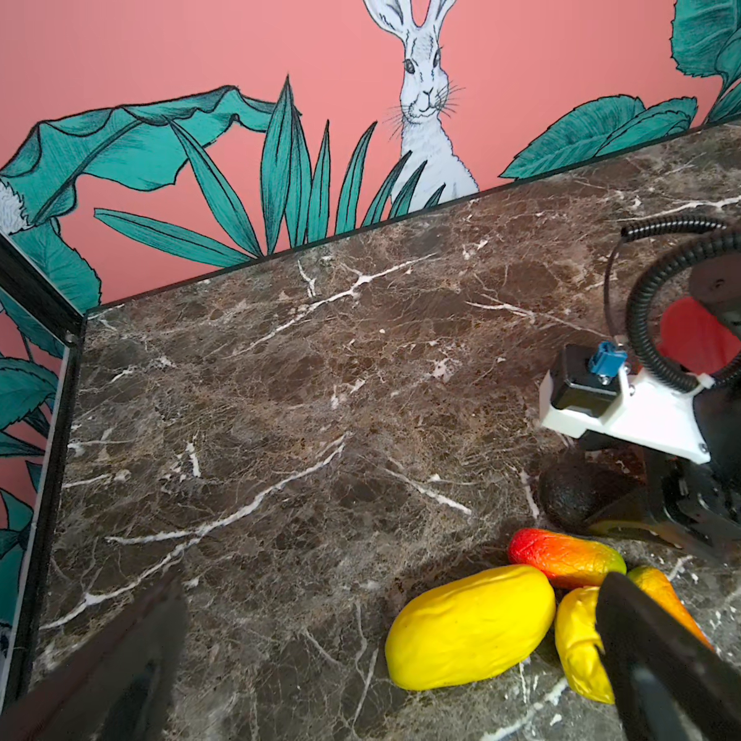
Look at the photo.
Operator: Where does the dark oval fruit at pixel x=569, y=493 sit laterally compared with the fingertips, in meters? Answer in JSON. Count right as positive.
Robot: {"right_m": 0.151}
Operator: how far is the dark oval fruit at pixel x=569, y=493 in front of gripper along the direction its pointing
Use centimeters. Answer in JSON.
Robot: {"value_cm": 20.0}
